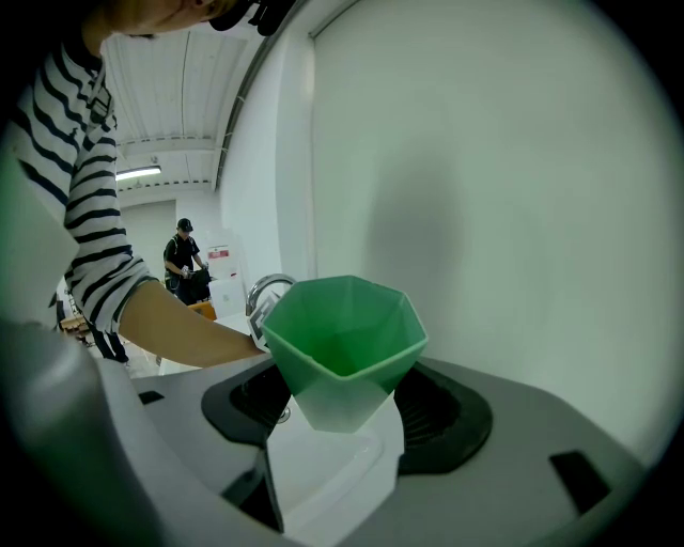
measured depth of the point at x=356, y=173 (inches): 18
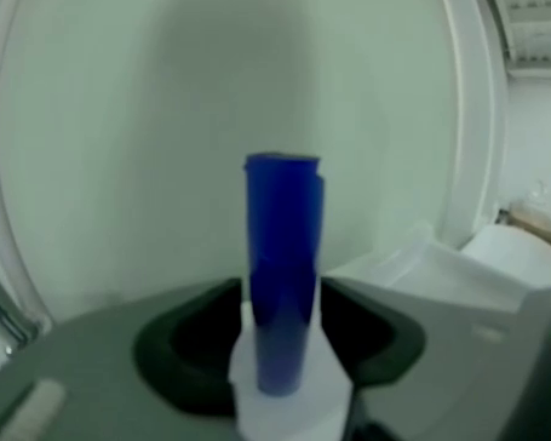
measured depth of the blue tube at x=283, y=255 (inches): 3
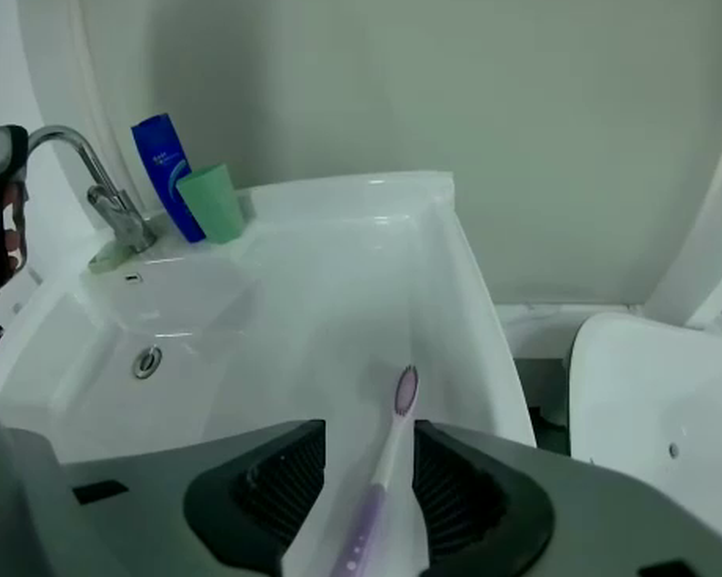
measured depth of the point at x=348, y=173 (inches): 17
